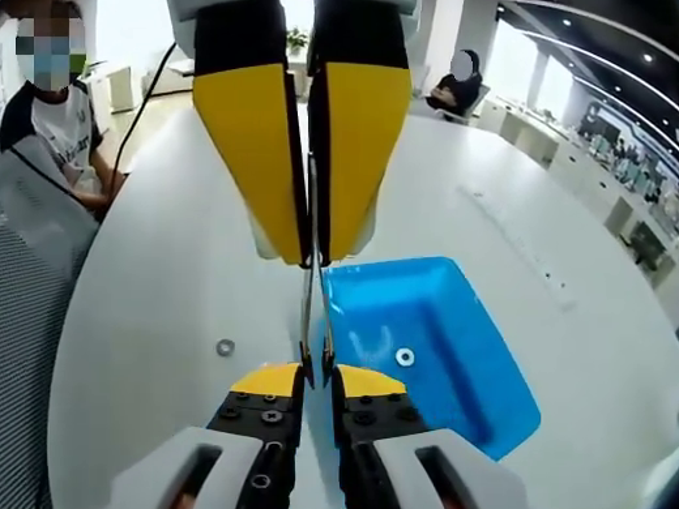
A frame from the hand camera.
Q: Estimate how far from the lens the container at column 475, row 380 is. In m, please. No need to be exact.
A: 0.19 metres
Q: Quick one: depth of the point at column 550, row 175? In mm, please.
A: 741 millimetres
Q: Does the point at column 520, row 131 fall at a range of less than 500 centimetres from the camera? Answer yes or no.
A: yes
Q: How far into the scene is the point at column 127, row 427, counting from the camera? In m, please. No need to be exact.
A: 0.12 metres
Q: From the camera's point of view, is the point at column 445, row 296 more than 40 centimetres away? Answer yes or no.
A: no
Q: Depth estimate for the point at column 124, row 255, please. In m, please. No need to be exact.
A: 0.23 metres
